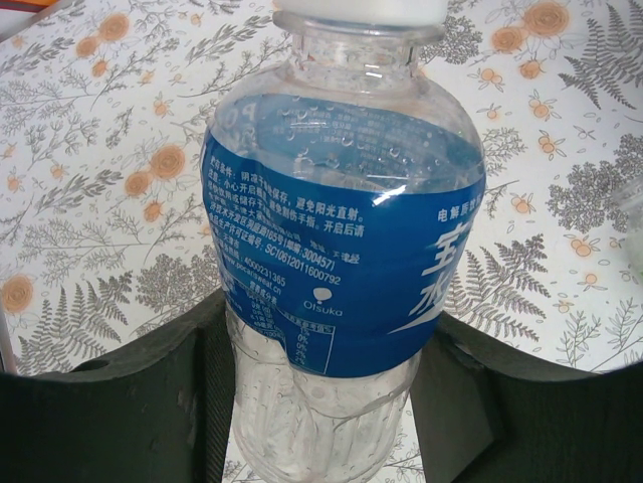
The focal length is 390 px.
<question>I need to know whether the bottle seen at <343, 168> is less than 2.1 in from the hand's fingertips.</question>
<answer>nope</answer>
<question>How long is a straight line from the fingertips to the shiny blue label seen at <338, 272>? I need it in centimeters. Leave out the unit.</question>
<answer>7</answer>
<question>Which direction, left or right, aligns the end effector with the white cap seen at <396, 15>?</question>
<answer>right</answer>
